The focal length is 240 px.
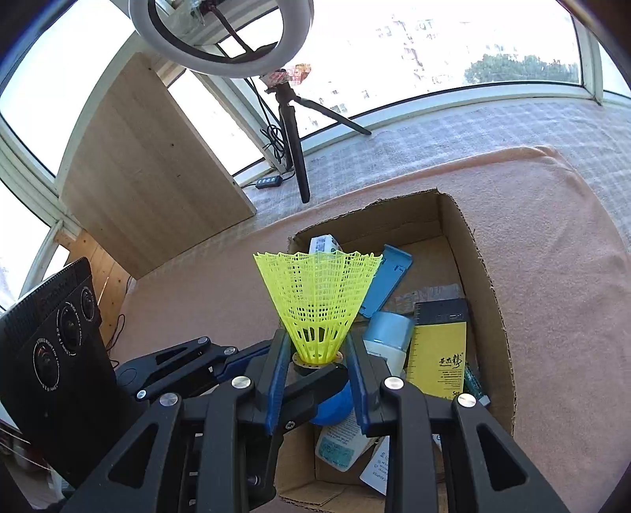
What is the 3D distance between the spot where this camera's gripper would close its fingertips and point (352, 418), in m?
0.090

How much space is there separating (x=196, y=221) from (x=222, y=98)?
10.17 inches

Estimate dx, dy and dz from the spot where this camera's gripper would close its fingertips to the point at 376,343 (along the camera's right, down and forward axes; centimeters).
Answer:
(4.8, 2.1, 6.2)

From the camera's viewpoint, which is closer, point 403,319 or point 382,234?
point 403,319

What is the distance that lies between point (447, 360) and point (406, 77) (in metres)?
0.497

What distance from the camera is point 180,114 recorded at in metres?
0.294

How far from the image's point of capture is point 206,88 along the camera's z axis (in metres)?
0.311

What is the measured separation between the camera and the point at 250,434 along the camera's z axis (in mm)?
66

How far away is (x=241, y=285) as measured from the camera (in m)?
0.363

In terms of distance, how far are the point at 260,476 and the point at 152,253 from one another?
0.661m

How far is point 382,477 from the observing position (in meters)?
0.133

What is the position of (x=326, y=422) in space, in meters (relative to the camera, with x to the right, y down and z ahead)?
(0.008, 0.116, 0.166)

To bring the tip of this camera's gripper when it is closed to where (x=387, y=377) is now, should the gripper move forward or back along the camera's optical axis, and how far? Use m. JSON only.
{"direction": "back", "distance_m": 0.044}

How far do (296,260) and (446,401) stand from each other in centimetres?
8.2

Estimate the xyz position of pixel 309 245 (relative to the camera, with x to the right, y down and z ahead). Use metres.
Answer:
(-0.008, -0.031, 0.263)

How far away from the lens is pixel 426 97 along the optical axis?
363 mm

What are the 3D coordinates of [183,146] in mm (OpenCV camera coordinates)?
(-232, -222, 337)

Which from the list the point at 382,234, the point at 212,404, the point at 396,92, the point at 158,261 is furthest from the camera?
the point at 158,261

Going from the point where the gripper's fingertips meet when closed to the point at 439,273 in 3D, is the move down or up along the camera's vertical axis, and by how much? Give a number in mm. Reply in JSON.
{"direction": "up", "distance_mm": 37}

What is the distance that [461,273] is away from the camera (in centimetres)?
20.3

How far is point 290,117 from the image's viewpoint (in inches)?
12.44

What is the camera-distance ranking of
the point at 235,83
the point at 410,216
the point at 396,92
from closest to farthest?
the point at 410,216
the point at 235,83
the point at 396,92

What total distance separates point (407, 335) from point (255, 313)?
0.207 metres

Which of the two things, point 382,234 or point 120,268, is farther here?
point 120,268

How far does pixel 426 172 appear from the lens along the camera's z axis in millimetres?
292

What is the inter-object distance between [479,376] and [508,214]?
183 mm
